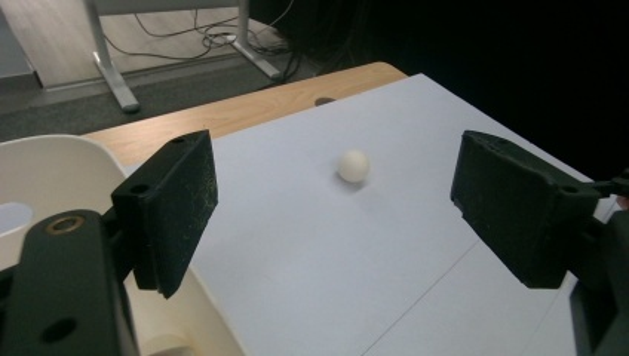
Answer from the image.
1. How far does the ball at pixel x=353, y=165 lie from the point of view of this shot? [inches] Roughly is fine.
Its depth is about 15 in.
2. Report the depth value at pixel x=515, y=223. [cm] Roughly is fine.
Approximately 8 cm.
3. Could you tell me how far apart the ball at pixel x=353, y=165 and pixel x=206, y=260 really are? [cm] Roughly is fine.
Just about 19 cm.
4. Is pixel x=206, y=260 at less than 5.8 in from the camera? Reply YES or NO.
NO
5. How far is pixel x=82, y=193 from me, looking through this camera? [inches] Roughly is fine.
Maybe 8 in.
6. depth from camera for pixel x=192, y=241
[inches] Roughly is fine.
It's 3 in away.
